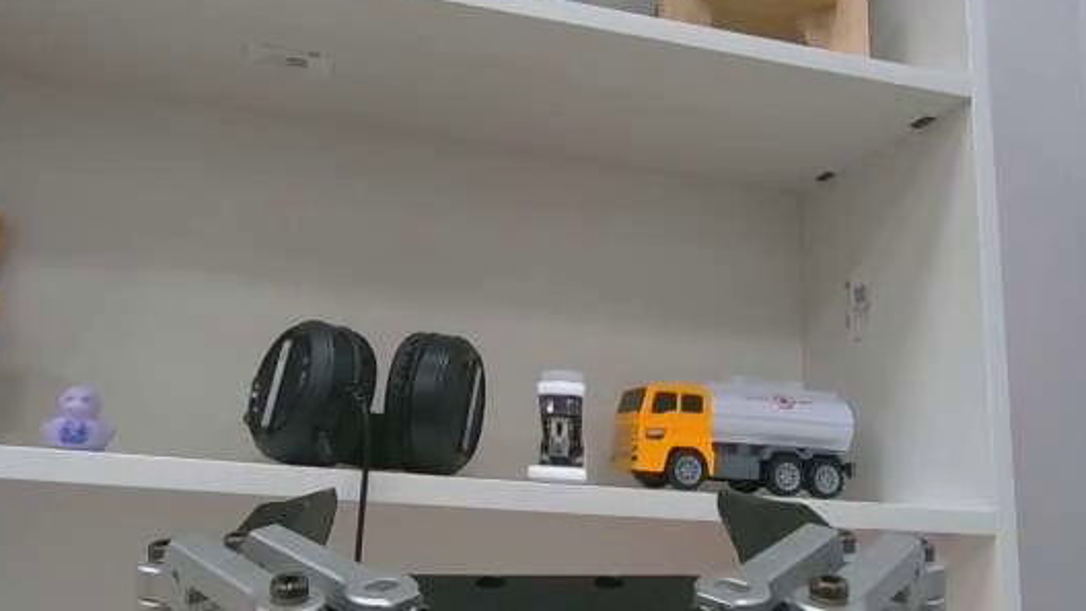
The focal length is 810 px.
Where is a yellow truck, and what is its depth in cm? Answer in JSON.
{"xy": [743, 433], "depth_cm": 66.5}
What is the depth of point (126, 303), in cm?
70.7
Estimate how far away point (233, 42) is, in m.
0.64
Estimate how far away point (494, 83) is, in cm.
67.6
